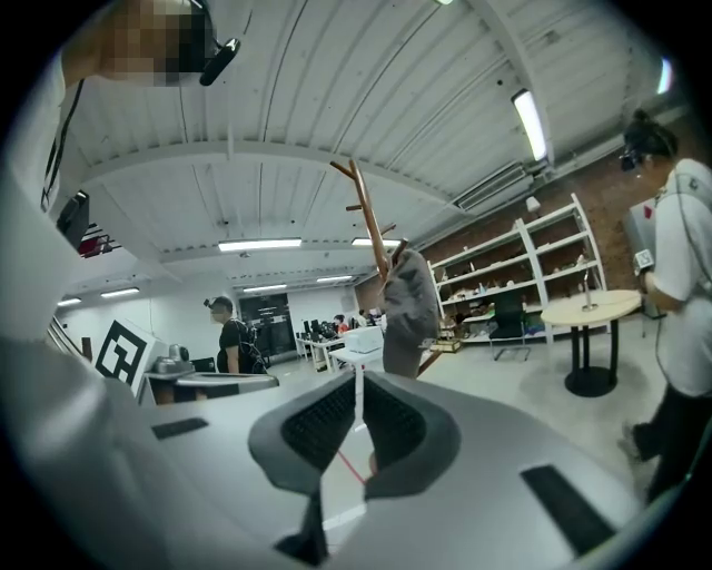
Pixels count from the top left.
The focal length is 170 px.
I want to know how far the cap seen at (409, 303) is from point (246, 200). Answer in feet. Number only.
7.7
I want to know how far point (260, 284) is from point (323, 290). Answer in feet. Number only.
5.8
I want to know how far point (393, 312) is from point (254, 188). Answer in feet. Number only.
7.1
